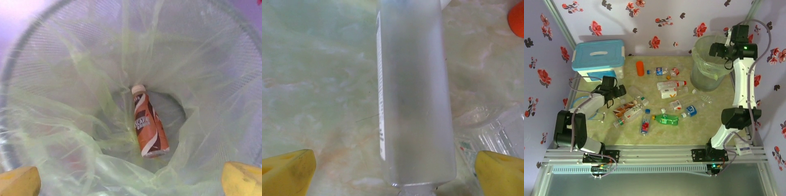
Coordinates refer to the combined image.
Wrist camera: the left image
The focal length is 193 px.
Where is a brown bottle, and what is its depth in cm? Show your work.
Location: (148, 127)
Edge pixels: (134, 124), (158, 118)
Apparent span = sqrt((158 - 134)**2 + (124 - 118)**2) = 25 px
Actual span ~ 5.2 cm
Distance from the camera = focal length * actual span / apparent span = 193 * 5.2 / 25 = 40.1 cm
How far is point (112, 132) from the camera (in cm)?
44.9
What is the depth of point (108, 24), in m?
0.26
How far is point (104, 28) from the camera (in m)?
0.26
